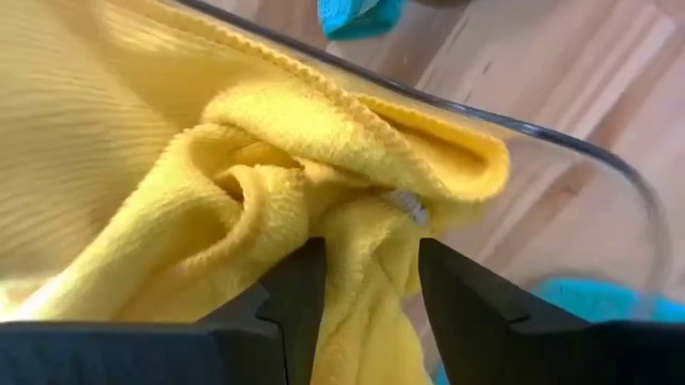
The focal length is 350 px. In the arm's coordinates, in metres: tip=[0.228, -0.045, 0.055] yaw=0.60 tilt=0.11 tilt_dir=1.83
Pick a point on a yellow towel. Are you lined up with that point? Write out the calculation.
Yellow towel: pixel (320, 203)
Spot straight below the gripper: (376, 256)
Offset right in the picture ≈ -0.018 m
Offset up in the picture ≈ 0.017 m
Picture right, in the arm's axes = (cos(yaw), sin(yaw)) = (cos(0.60), sin(0.60)) = (0.825, 0.565)
Picture up, in the arm's axes = (-sin(yaw), cos(yaw)) = (-0.565, 0.825)
Move = offset right · picture right + offset up · picture up = -0.018 · (0.825, 0.565) + 0.017 · (-0.565, 0.825) = (-0.024, 0.004) m
Target = tip + move = (0.228, -0.045) + (-0.024, 0.004) = (0.204, -0.041) m
Length of the move = √((-0.024)² + 0.004²) = 0.024 m
Lined up (within 0.02 m)? 0.024 ≥ 0.02, so no
